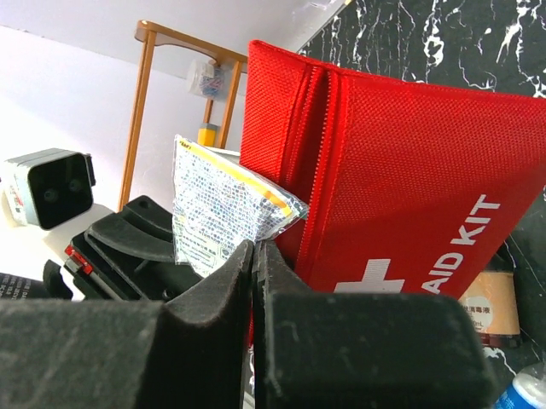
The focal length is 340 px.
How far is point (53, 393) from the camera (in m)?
0.028
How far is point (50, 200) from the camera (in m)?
0.201
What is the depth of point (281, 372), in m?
0.030
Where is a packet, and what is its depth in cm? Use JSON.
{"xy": [226, 204], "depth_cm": 14.6}
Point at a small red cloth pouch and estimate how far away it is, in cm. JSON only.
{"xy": [415, 176], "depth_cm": 12.9}
